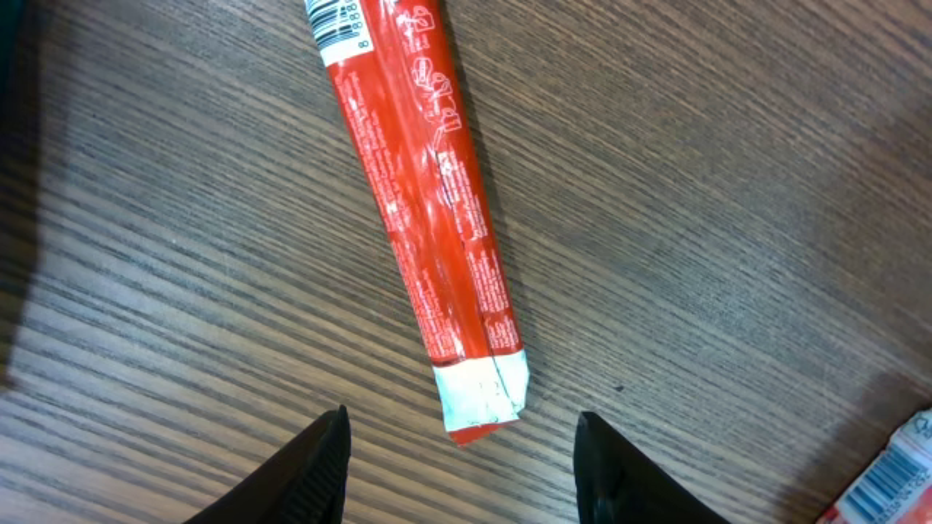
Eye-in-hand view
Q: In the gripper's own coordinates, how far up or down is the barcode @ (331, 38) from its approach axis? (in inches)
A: You'd move 2.9 in up.
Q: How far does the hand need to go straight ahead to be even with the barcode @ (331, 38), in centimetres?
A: 5.2 cm along the approach axis.
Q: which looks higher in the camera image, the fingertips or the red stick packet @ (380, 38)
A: In the camera image, the red stick packet @ (380, 38) appears higher than the fingertips.
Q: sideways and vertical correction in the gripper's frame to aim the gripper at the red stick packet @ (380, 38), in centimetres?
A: Move 2.0 cm left and 7.3 cm up.
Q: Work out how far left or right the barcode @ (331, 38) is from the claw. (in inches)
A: It comes to 1.2 in left.
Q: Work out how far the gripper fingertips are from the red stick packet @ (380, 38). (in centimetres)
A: 9.2 cm from the fingertips.
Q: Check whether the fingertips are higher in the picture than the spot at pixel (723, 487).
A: Yes.
